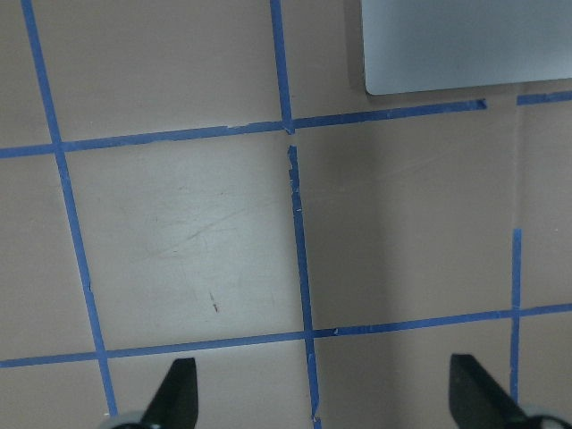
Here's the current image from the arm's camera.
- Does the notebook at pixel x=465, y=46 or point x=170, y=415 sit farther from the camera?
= notebook at pixel x=465, y=46
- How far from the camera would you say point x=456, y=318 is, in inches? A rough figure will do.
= 19
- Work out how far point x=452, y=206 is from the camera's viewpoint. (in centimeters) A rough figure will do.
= 45
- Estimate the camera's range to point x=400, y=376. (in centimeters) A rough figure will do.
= 50
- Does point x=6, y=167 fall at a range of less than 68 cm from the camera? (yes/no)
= yes
